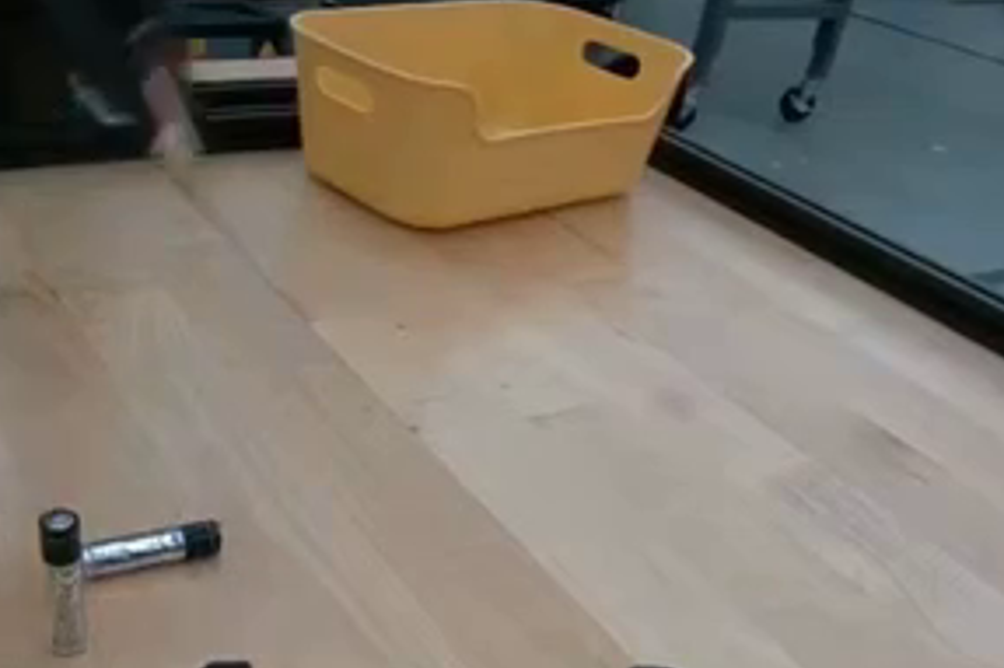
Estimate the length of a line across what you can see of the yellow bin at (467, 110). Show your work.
Real size ≈ 20.6 cm
Edge pixels: (301, 124), (668, 98)
Size in the image = sqrt((668 - 301)^2 + (124 - 98)^2) = 368 px
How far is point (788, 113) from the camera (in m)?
3.839
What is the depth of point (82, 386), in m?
0.429
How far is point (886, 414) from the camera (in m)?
0.468
